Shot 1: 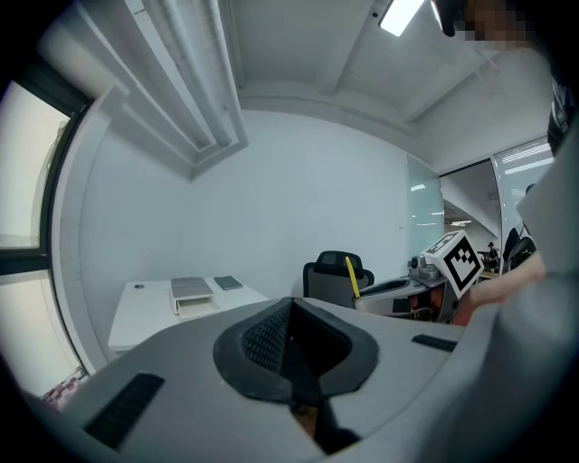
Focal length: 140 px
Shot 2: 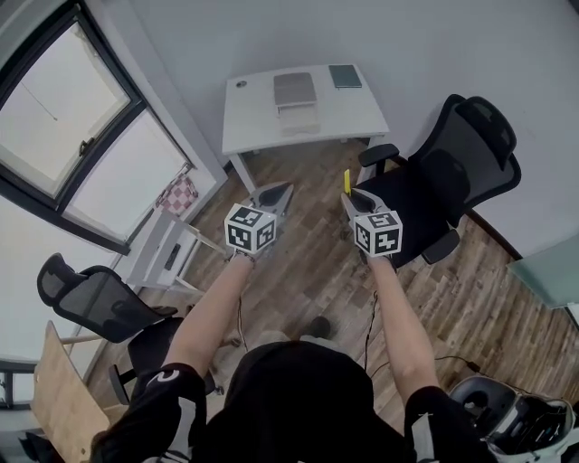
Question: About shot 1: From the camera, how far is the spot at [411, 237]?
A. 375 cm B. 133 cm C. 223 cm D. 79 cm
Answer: B.

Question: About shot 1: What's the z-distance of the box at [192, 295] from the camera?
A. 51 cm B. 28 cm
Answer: A.

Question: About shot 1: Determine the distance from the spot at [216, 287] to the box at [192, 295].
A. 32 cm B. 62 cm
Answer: A.

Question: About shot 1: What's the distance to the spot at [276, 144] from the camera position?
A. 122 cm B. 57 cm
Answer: A.

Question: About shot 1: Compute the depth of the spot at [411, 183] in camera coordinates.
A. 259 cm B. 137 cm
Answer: B.

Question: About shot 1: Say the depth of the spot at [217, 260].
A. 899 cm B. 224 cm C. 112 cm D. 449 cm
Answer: C.

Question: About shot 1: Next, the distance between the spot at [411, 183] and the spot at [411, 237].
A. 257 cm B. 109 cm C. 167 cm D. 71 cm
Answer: D.

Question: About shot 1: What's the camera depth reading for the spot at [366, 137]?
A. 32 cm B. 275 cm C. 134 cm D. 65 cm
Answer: C.

